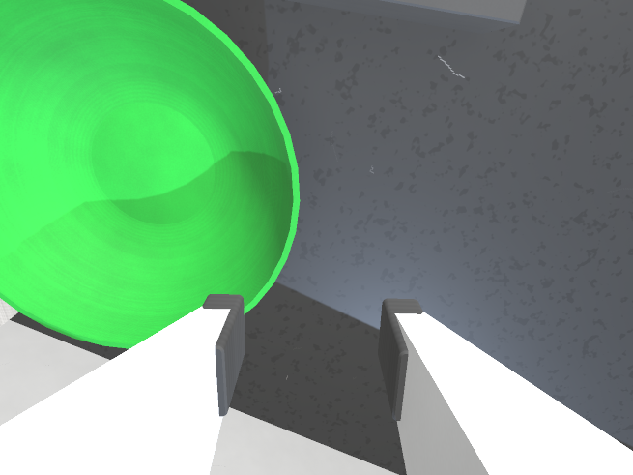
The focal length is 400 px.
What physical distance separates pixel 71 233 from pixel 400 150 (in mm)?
198

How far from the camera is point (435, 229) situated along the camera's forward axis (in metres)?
0.250

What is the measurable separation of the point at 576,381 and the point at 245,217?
0.265 meters

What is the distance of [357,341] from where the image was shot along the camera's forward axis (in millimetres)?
282

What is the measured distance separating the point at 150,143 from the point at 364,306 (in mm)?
167

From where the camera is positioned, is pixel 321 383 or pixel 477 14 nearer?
pixel 477 14

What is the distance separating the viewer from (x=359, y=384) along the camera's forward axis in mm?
296

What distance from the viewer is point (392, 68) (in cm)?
21.5

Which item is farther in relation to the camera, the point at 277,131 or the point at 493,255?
the point at 493,255

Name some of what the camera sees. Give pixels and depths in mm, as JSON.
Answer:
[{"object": "bowl", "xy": [118, 158], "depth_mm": 230}]

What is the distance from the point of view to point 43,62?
194 millimetres

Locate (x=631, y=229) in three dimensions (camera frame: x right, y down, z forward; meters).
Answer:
(0.195, -0.005, 0.249)

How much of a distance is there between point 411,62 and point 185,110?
12.5 centimetres

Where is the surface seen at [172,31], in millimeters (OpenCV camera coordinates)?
(-65, -93, 181)

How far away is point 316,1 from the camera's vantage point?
19.2cm

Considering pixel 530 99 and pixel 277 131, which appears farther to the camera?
pixel 530 99

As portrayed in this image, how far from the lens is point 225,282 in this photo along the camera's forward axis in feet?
0.749

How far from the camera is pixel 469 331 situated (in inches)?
10.93
